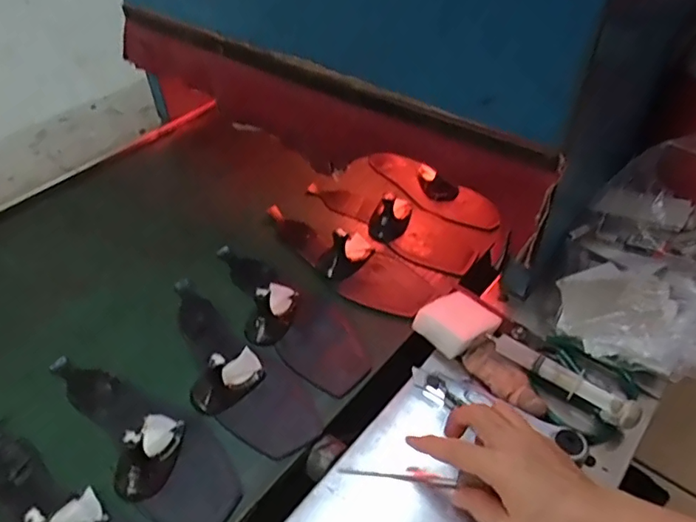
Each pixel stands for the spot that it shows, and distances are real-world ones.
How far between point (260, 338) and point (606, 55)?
51.9 centimetres

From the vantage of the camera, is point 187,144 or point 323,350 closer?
point 323,350

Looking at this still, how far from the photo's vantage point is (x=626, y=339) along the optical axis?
53.1 cm

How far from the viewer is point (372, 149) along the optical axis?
63.4cm

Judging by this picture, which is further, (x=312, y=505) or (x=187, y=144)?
(x=187, y=144)

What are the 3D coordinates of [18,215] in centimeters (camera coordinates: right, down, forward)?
(-46.7, -6.4, 77.8)

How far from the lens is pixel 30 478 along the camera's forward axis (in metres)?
0.497

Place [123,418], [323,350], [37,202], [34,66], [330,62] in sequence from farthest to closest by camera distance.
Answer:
1. [34,66]
2. [37,202]
3. [330,62]
4. [323,350]
5. [123,418]

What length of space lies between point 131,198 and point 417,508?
0.576 m

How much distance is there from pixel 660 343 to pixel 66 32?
180.6 centimetres

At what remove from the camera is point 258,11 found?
68.5cm

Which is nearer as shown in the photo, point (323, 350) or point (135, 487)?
point (135, 487)

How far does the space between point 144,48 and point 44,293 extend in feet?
1.350

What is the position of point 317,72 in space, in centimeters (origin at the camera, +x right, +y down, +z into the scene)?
(-3.4, -21.0, 61.1)

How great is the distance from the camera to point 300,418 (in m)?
0.528

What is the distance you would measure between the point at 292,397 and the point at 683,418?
3.665ft

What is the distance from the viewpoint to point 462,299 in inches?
22.68

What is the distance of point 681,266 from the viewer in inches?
22.64

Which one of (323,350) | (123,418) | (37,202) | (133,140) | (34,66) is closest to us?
(123,418)

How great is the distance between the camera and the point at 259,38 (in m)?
0.712

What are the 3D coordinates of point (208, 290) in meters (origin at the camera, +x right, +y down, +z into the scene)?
(-0.168, 0.035, 0.663)

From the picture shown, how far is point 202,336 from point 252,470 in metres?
0.169

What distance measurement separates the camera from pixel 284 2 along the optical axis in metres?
0.654
